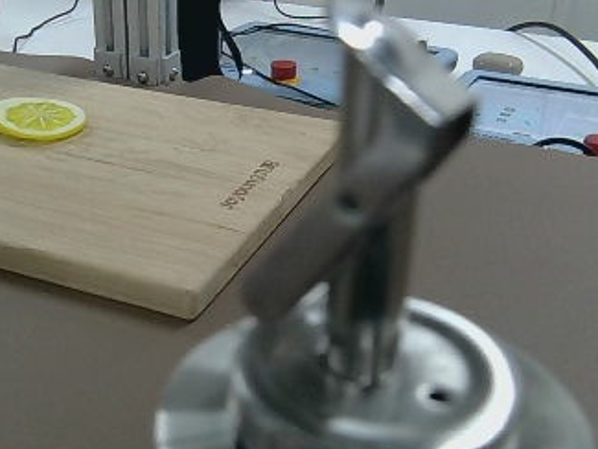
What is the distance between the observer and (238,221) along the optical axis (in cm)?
45.7

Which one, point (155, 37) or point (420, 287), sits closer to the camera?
point (420, 287)

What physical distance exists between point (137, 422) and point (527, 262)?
9.23 inches

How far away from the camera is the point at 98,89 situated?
2.071 feet

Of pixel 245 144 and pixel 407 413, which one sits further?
pixel 245 144

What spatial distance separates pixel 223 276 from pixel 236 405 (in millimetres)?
327

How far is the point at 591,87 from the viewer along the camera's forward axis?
0.94 metres

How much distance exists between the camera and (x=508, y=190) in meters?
0.54

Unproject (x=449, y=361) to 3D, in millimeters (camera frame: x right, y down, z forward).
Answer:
(17, 16, 99)

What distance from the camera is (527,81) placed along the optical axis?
0.96 metres

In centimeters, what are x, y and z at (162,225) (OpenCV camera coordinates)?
(-7.3, 0.0, 44.9)

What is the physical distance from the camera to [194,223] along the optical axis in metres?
0.45

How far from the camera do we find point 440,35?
4.039 feet

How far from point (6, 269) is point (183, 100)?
22.9cm

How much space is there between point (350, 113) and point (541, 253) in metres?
0.41

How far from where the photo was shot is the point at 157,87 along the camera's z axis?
2.208 ft

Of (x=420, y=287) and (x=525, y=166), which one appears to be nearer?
(x=420, y=287)

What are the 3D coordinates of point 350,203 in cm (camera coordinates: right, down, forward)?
(0.5, -0.2, 8.7)

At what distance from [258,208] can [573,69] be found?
74.8cm

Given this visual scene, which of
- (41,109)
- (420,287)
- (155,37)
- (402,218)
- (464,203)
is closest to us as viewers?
(402,218)

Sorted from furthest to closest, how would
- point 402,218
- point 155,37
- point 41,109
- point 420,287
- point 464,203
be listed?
point 155,37
point 41,109
point 464,203
point 420,287
point 402,218

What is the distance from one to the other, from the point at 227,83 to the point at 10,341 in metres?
0.35

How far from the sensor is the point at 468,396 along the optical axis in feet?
0.31
